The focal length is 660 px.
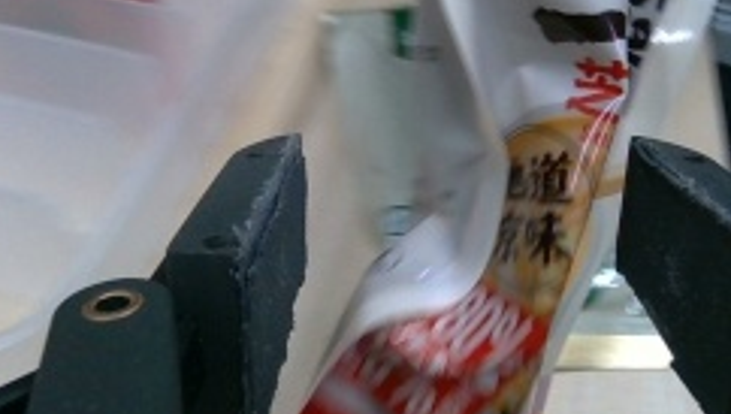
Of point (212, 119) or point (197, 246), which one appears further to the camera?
point (212, 119)

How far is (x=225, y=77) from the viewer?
0.773 feet

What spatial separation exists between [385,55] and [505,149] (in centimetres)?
15.7

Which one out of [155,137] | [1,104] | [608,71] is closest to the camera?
[608,71]

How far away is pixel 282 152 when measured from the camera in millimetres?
97

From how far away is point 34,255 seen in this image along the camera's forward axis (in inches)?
8.69

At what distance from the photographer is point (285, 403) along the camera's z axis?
19.8 centimetres

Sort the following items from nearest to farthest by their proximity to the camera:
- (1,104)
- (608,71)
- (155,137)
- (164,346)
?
(164,346) → (608,71) → (155,137) → (1,104)

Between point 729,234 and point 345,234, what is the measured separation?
0.543ft

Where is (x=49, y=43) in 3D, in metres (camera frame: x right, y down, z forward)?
(-0.094, -0.049, 0.198)

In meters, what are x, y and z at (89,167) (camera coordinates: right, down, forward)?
(-0.090, -0.013, 0.220)

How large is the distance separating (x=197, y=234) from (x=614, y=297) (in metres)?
0.165

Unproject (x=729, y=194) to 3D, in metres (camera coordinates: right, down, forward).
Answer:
(0.045, -0.001, 0.079)

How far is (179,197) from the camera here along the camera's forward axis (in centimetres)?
22.7

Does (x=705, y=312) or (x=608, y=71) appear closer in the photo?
(x=705, y=312)

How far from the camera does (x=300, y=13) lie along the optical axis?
0.304 metres

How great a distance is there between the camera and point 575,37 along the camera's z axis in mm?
118

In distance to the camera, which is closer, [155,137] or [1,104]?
[155,137]

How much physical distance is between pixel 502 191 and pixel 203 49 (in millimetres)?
127

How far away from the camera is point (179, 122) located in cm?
20.1

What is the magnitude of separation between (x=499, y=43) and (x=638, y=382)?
0.419 ft

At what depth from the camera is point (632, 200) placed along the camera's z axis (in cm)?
9.6
